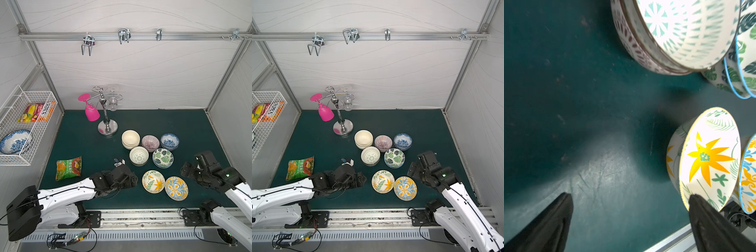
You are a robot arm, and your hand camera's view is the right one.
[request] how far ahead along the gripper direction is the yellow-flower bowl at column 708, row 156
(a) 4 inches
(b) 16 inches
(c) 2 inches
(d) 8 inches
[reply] a
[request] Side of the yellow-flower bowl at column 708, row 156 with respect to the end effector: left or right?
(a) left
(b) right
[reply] b
